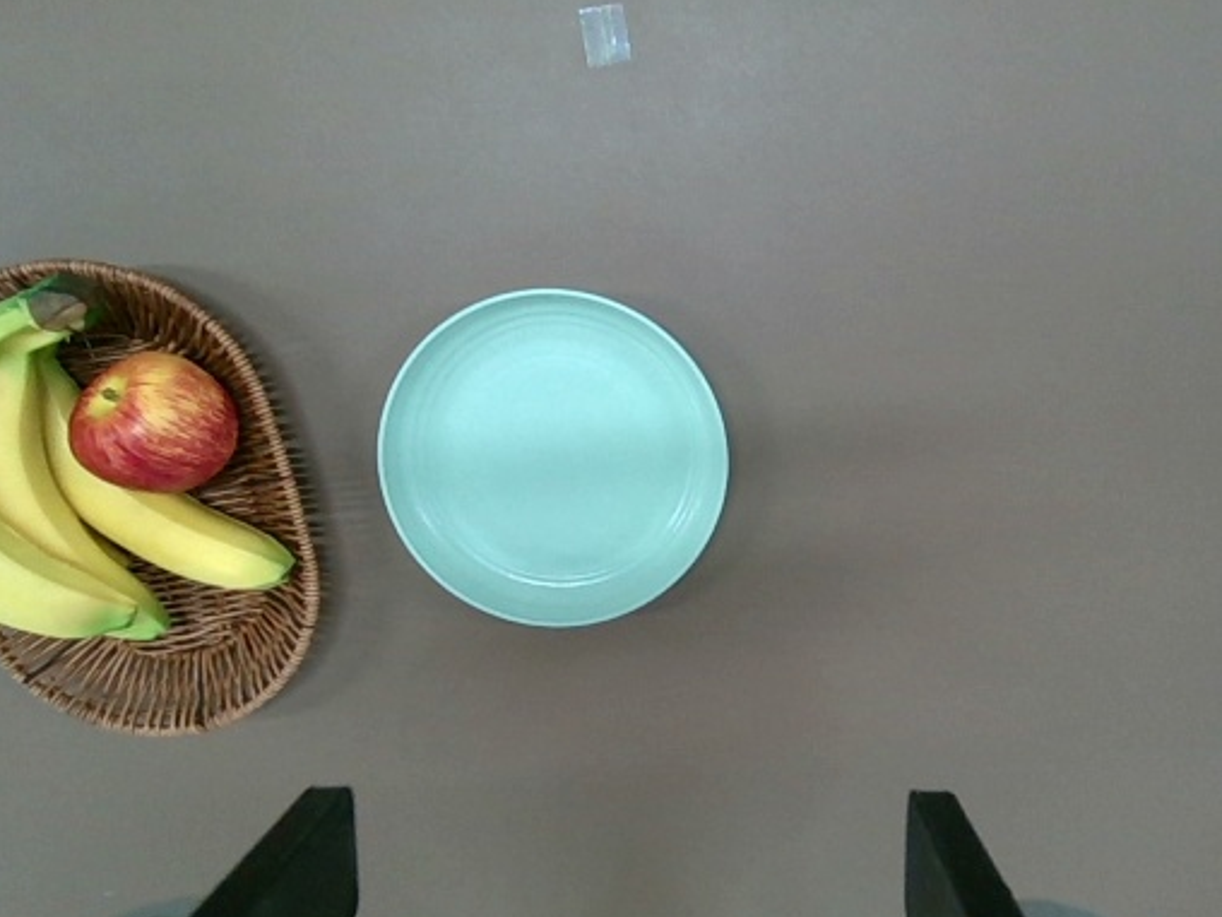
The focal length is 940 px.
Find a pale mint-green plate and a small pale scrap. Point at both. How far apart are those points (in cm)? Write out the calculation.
Pale mint-green plate: pixel (554, 456), depth ≈ 55.1 cm
Small pale scrap: pixel (607, 34), depth ≈ 50.2 cm
Offset in the image plane ≈ 23.0 cm
Depth offset = 55.1 - 50.2 = 4.9 cm
Total distance = √(offset in the image plane² + depth offset²) = √(23.0² + 4.9²) = 23.5 cm
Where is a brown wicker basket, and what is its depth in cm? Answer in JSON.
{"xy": [217, 665], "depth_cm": 56.5}
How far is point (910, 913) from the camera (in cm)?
14.5
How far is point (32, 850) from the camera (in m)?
0.608
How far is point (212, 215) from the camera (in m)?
0.519
